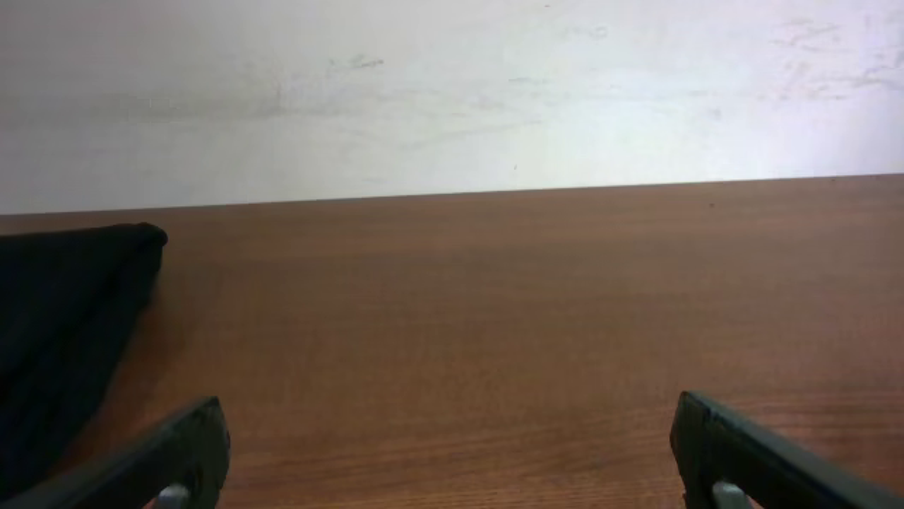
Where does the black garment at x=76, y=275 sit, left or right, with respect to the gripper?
left
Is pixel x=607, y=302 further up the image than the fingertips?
yes
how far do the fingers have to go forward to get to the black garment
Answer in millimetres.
215
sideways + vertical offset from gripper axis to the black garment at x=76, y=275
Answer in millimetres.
270 to the left, 84 down
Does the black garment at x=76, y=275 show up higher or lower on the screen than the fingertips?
higher
